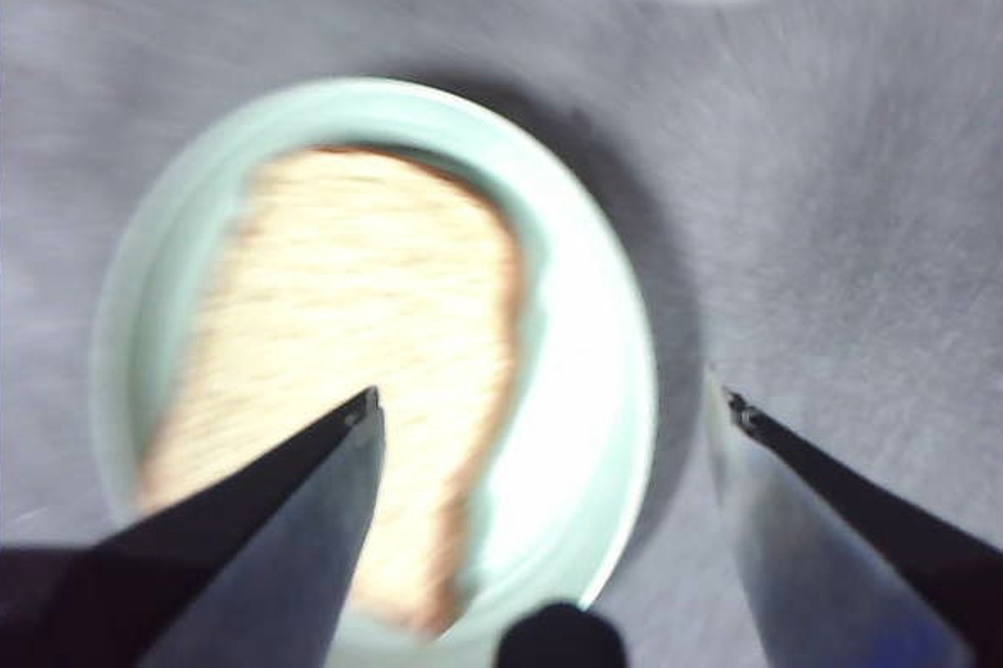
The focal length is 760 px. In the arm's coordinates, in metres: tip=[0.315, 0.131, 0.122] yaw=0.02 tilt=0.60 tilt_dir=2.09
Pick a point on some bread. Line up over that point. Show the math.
Bread: pixel (358, 348)
Going straight down, the gripper lands at: (647, 395)
Offset right in the picture ≈ -0.095 m
Offset up in the picture ≈ 0.013 m
Picture right, in the arm's axes = (cos(yaw), sin(yaw)) = (cos(0.02), sin(0.02)) = (1.000, 0.020)
Picture up, in the arm's axes = (-sin(yaw), cos(yaw)) = (-0.020, 1.000)
Move = offset right × picture right + offset up × picture up = -0.095 × (1.000, 0.020) + 0.013 × (-0.020, 1.000) = (-0.095, 0.011) m
Target = tip + move = (0.315, 0.131) + (-0.095, 0.011) = (0.220, 0.142) m
Length of the move = √((-0.095)² + 0.011²) = 0.096 m
Lined up before the move (within 0.02 m)? 0.096 ≥ 0.02, so no
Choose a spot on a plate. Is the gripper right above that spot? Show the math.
Plate: pixel (595, 329)
Going straight down, the gripper lands at: (647, 395)
Offset right in the picture ≈ -0.019 m
Offset up in the picture ≈ 0.019 m
Picture right, in the arm's axes = (cos(yaw), sin(yaw)) = (cos(0.02), sin(0.02)) = (1.000, 0.020)
Picture up, in the arm's axes = (-sin(yaw), cos(yaw)) = (-0.020, 1.000)
Move = offset right × picture right + offset up × picture up = -0.019 × (1.000, 0.020) + 0.019 × (-0.020, 1.000) = (-0.019, 0.019) m
Target = tip + move = (0.315, 0.131) + (-0.019, 0.019) = (0.296, 0.150) m
Length of the move = √((-0.019)² + 0.019²) = 0.027 m
Lined up (within 0.02 m)? 0.027 ≥ 0.02, so no
